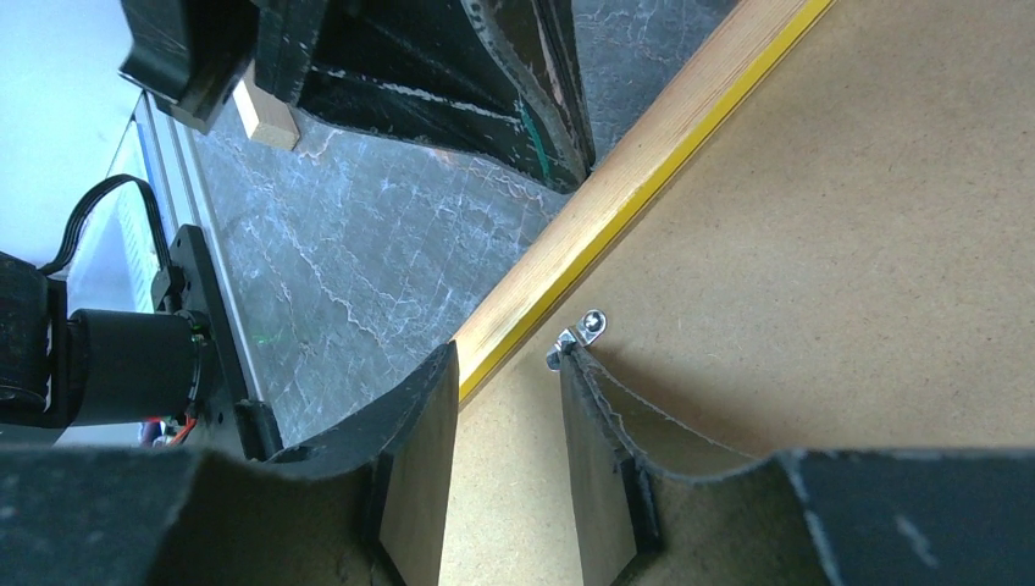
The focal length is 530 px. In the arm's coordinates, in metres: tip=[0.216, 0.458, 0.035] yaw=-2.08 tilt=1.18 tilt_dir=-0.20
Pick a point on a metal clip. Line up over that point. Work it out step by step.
Metal clip: pixel (584, 332)
Going straight down, the gripper lands at: (540, 357)
Gap right in the image ≈ 0.016 m
Gap up in the image ≈ 0.007 m
Image right, in the arm's axes = (cos(yaw), sin(yaw)) = (cos(-2.08), sin(-2.08)) = (-0.487, -0.873)
Image up, in the arm's axes = (-sin(yaw), cos(yaw)) = (0.873, -0.487)
Move = gap right × image right + gap up × image up = 0.016 × (-0.487, -0.873) + 0.007 × (0.873, -0.487) = (-0.002, -0.017) m
Target = tip + move = (0.216, 0.458) + (-0.002, -0.017) = (0.214, 0.441) m
Distance to move = √((-0.002)² + (-0.017)²) = 0.017 m
Lined up before moving (within 0.02 m)? 0.017 < 0.02, so yes
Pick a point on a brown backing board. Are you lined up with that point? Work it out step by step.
Brown backing board: pixel (813, 287)
Going straight down, the gripper lands at: (540, 357)
Gap right in the image ≈ 0.076 m
Gap up in the image ≈ 0.012 m
Image right, in the arm's axes = (cos(yaw), sin(yaw)) = (cos(-2.08), sin(-2.08)) = (-0.487, -0.873)
Image up, in the arm's axes = (-sin(yaw), cos(yaw)) = (0.873, -0.487)
Move = gap right × image right + gap up × image up = 0.076 × (-0.487, -0.873) + 0.012 × (0.873, -0.487) = (-0.027, -0.072) m
Target = tip + move = (0.216, 0.458) + (-0.027, -0.072) = (0.189, 0.386) m
Distance to move = √((-0.027)² + (-0.072)²) = 0.077 m
Lined up (within 0.02 m)? 0.077 ≥ 0.02, so no
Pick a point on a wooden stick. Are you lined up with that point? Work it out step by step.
Wooden stick: pixel (763, 27)
Going straight down, the gripper lands at: (540, 357)
Gap right in the image ≈ 0.073 m
Gap up in the image ≈ 0.073 m
Image right, in the arm's axes = (cos(yaw), sin(yaw)) = (cos(-2.08), sin(-2.08)) = (-0.487, -0.873)
Image up, in the arm's axes = (-sin(yaw), cos(yaw)) = (0.873, -0.487)
Move = gap right × image right + gap up × image up = 0.073 × (-0.487, -0.873) + 0.073 × (0.873, -0.487) = (0.028, -0.099) m
Target = tip + move = (0.216, 0.458) + (0.028, -0.099) = (0.244, 0.359) m
Distance to move = √(0.028² + (-0.099)²) = 0.103 m
Lined up (within 0.02 m)? 0.103 ≥ 0.02, so no
